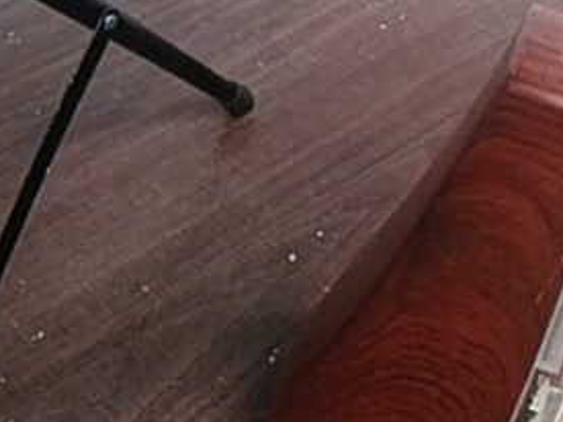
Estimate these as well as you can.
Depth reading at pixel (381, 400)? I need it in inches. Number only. 8.3
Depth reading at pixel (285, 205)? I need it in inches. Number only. 14.7
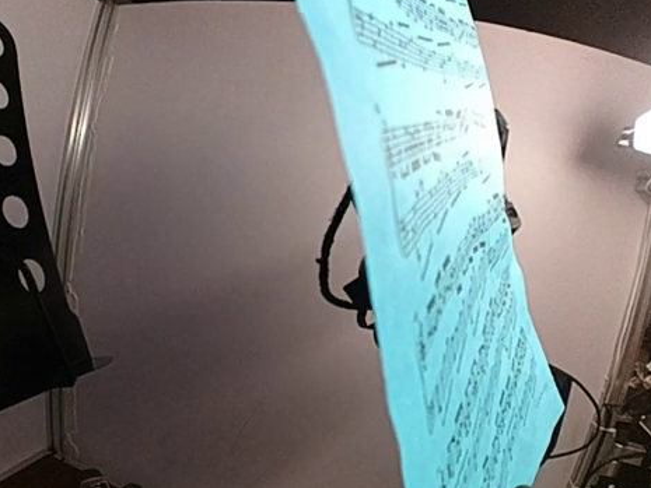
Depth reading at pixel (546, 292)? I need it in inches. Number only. 25.9
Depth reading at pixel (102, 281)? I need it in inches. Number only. 32.7
